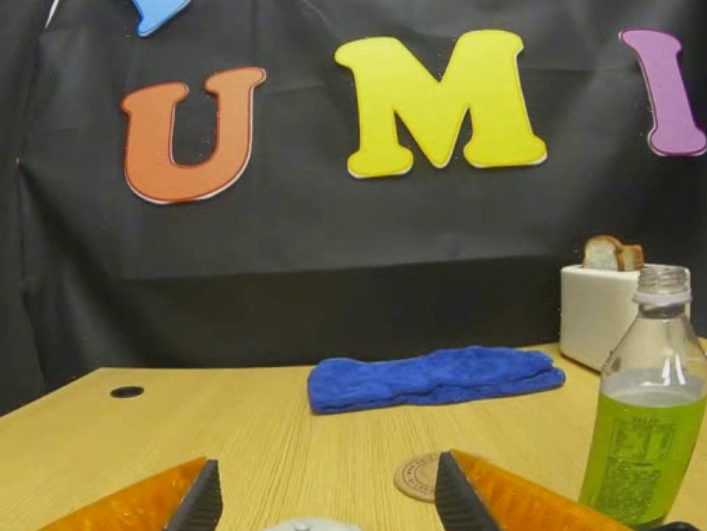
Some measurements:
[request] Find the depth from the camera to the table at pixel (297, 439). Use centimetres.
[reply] From where the picture was taken, the table at pixel (297, 439) is about 45.2 cm away.
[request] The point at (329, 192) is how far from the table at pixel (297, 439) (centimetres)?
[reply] The distance from the table at pixel (297, 439) to the point at (329, 192) is 48.2 cm.
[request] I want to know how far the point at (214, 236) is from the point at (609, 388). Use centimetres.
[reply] The segment joining the point at (214, 236) and the point at (609, 388) has a length of 72.3 cm.
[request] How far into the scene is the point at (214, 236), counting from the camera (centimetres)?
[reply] Along the camera's viewing axis, the point at (214, 236) is 78.5 cm out.
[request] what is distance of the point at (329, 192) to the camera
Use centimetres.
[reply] The point at (329, 192) appears at a camera distance of 77.2 cm.
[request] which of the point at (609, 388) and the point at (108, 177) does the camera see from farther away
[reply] Of the two, the point at (609, 388) and the point at (108, 177), the farther is the point at (108, 177).
